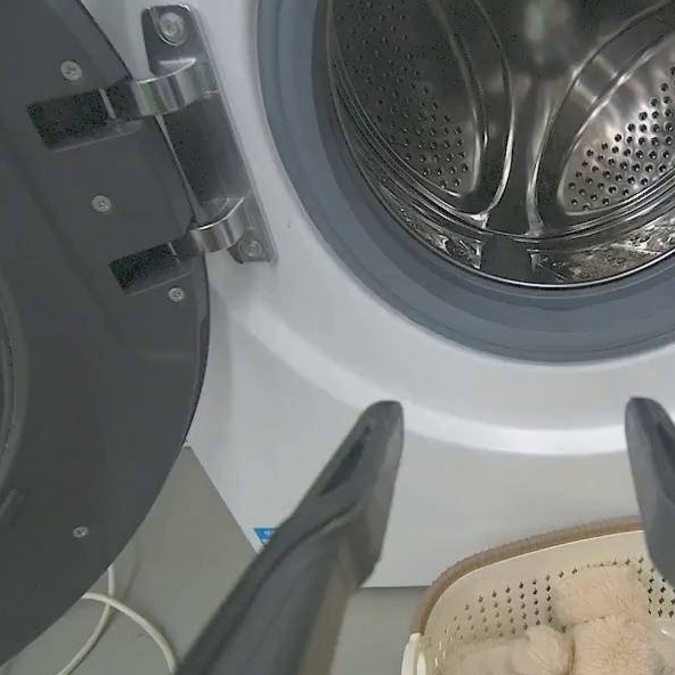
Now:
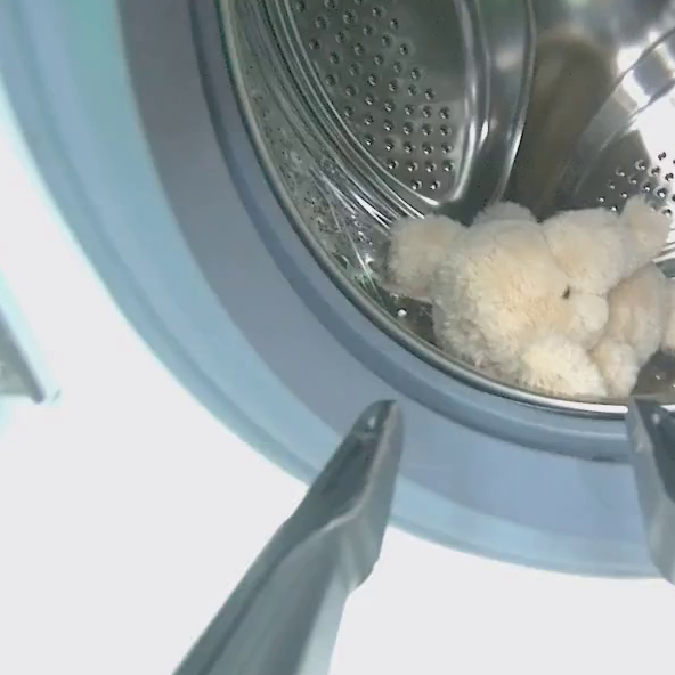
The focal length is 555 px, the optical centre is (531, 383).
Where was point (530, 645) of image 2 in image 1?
[511, 423]
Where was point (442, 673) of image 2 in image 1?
[463, 451]
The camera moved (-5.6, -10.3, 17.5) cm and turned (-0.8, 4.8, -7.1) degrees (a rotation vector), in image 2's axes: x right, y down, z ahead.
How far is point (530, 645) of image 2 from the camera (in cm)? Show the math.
Same point in image 1: (511, 423)
Lens distortion: small
Corrected for the turn = (511, 423) rotated by (0.8, -4.8, 7.1) degrees = (460, 410)
Shift in y = 410 − 645 = -235 px
Pixels from centre = 410 − 383 = 27 px
Depth = (focal length × move down − pixels from centre × move ahead) / shift = (555 × (-10.3) − 27 × 17.5) / (-235) = (-5716.5 − 472.5) / (-235) = -6189 / (-235) = 26.3 cm
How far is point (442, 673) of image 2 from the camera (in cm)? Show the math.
Same point in image 1: (463, 451)
Lens distortion: small
Corrected for the turn = (463, 451) rotated by (0.8, -4.8, 7.1) degrees = (408, 432)
Shift in y = 432 − 673 = -241 px
Pixels from centre = 432 − 383 = 49 px
Depth = (focal length × move down − pixels from centre × move ahead) / shift = (555 × (-10.3) − 49 × 17.5) / (-241) = (-5716.5 − 857.5) / (-241) = -6574 / (-241) = 27.3 cm
